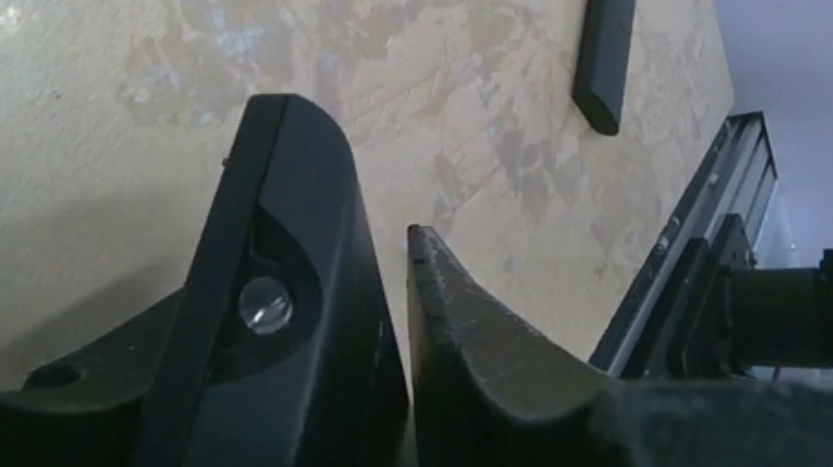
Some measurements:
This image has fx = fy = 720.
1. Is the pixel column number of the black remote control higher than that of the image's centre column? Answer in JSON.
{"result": "yes"}
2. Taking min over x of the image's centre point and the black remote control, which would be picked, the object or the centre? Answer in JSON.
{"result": "the centre"}
